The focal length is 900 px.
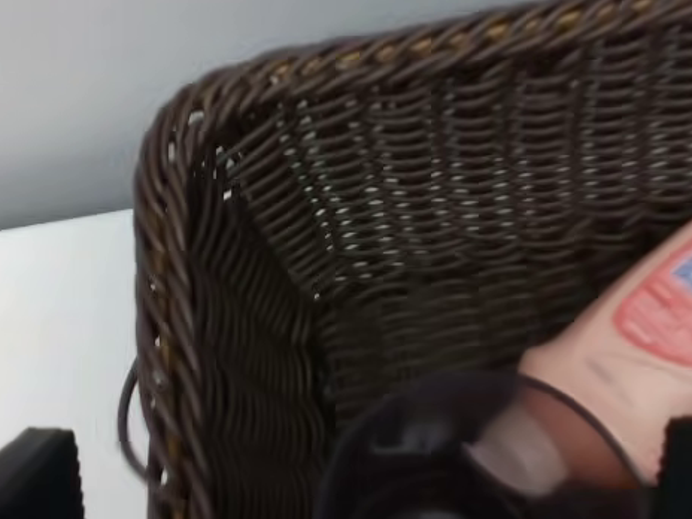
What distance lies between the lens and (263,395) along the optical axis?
10.17 inches

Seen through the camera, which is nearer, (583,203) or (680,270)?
(680,270)

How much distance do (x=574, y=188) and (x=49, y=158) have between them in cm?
20.6

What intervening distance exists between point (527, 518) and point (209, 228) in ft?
0.396

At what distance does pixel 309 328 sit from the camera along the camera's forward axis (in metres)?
0.305

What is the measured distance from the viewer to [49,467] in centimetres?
11.1

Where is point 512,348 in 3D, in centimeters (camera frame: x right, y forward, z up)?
(5.4, 29.6, -2.9)

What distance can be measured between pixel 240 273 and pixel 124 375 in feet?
0.242

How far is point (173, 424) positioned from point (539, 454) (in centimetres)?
10.5

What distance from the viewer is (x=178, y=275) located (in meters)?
0.224

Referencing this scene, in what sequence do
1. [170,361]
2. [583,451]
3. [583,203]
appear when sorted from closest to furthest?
[170,361]
[583,451]
[583,203]

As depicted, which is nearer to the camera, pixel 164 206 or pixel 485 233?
pixel 164 206

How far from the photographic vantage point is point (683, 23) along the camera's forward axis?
0.242 meters

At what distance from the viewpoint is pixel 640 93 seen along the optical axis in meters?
0.259

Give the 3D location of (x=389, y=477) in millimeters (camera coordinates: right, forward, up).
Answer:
(13, 268, -64)

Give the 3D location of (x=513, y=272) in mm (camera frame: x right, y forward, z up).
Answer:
(57, 306, -4)

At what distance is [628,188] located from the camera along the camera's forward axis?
0.289 meters

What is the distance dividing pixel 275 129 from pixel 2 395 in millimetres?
139

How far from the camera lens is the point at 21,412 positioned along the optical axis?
1.007ft

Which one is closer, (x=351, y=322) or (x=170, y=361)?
(x=170, y=361)

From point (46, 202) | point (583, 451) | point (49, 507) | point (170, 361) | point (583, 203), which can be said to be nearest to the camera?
point (49, 507)

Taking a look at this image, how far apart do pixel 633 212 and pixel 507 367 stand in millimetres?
65

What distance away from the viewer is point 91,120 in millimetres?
350
